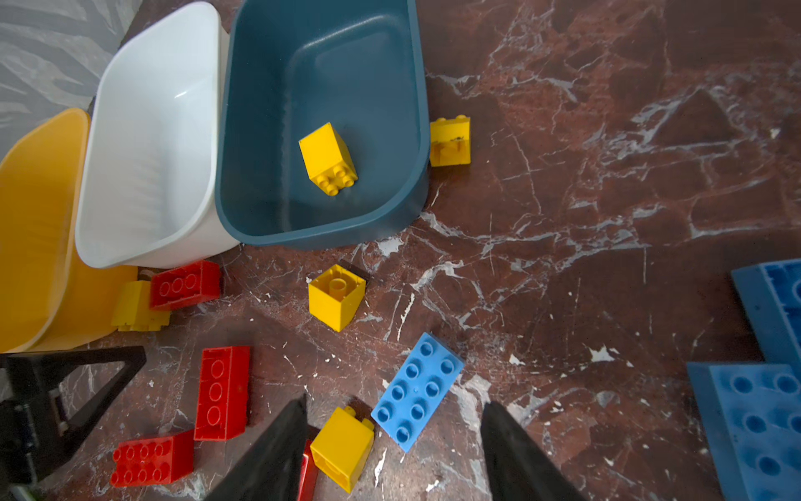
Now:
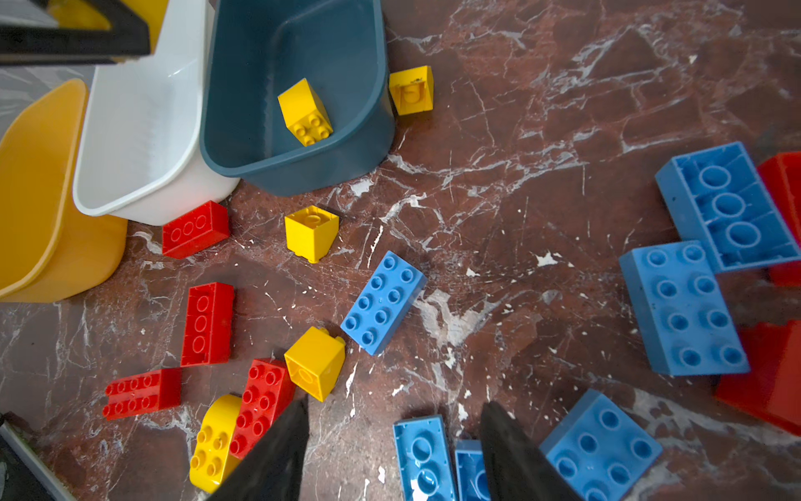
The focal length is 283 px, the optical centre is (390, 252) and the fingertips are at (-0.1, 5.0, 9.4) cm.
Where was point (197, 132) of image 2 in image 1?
[212, 188]
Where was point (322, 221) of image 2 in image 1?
[348, 288]
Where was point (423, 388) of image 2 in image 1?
[461, 488]
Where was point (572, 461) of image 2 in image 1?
out of view
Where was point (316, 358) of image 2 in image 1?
[344, 456]
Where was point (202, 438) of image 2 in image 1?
out of view
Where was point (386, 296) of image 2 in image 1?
[423, 387]
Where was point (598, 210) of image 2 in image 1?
[661, 303]
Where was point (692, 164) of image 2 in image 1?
[782, 271]
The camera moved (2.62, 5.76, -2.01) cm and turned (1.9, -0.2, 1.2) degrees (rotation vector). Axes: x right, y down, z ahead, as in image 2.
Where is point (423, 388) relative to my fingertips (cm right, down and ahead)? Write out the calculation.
In image 1: (461, 488)
Lens distortion: small
With the camera's turn undone = (461, 488) rotated by (-1.9, 0.2, -1.2) degrees = (469, 503)
Shift in y = 503 − 388 = 115 px
Pixels from centre = 503 − 252 = 251 px
Depth = (focal length × move down − pixels from centre × move ahead) / shift = (283 × 5.76 − 251 × (-2.01)) / 115 = (1630.08 − (-504.51)) / 115 = 2134.59 / 115 = 18.6 cm
Right of the camera ≈ 2.2 cm
Down from the camera ≈ 8.4 cm
From the fingertips = (right, down, depth) − fingertips = (2.2, 8.4, 18.6) − (-0.1, 5.0, 9.4) = (2.3, 3.4, 9.2) cm
Between the fingers? no
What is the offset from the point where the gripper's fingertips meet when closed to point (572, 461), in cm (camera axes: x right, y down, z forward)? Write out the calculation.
In image 1: out of view, so can't triangulate
Depth by eye ≈ 14.3 cm
Right of the camera ≈ 9.3 cm
Down from the camera ≈ 9.9 cm
From the fingertips = (right, down, depth) − fingertips = (9.3, 9.9, 14.3) − (-0.1, 5.0, 9.4) = (9.4, 4.9, 4.9) cm
Between the fingers? no
